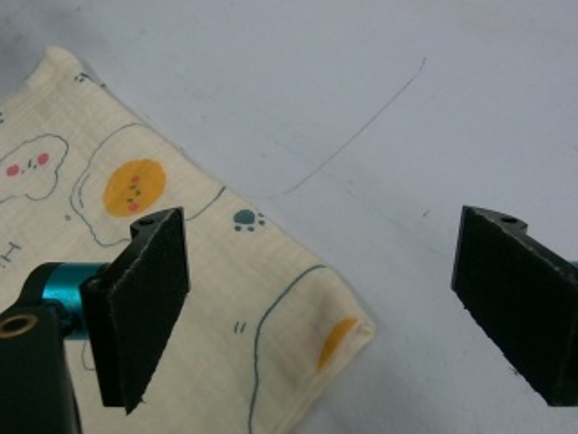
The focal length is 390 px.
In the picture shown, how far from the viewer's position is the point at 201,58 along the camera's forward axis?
261 millimetres

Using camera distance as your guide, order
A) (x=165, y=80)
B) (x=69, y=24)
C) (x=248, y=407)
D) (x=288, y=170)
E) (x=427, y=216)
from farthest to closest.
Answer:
(x=69, y=24), (x=165, y=80), (x=288, y=170), (x=427, y=216), (x=248, y=407)

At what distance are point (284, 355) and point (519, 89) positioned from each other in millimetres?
176

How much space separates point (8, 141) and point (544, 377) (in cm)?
30.6

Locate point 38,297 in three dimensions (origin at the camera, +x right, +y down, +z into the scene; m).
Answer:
(-0.046, 0.015, 0.070)

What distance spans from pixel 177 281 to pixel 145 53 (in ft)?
0.786

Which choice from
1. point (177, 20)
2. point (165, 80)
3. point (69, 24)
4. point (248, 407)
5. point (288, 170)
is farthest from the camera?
point (69, 24)

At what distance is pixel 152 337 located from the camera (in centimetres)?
7.5

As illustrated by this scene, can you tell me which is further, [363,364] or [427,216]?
[427,216]

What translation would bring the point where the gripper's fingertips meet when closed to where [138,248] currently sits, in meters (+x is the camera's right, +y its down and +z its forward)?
(-0.036, 0.000, -0.035)

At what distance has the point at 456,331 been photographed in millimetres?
150

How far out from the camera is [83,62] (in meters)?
0.284

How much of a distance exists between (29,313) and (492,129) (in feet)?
0.660

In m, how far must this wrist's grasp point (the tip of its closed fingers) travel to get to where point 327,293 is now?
0.056

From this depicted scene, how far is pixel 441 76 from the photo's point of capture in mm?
216

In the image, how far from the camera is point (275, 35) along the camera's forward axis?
0.851ft

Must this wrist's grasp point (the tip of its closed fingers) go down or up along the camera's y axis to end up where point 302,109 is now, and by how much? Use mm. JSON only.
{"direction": "up", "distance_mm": 67}

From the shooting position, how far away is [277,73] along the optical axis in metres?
0.241

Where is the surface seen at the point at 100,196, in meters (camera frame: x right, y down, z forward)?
(-0.105, -0.012, 0.216)

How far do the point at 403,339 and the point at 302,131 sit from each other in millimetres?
118

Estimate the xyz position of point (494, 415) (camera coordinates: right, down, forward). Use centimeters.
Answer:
(7.0, 6.8, 13.5)

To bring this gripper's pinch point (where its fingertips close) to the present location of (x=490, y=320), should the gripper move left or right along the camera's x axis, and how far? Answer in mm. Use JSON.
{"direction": "right", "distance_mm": 39}

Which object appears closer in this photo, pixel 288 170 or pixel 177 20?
pixel 288 170

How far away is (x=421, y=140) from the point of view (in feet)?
0.647

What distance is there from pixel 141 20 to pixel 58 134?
115 mm

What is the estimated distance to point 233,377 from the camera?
0.156 meters

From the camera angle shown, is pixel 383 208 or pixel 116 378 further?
pixel 383 208
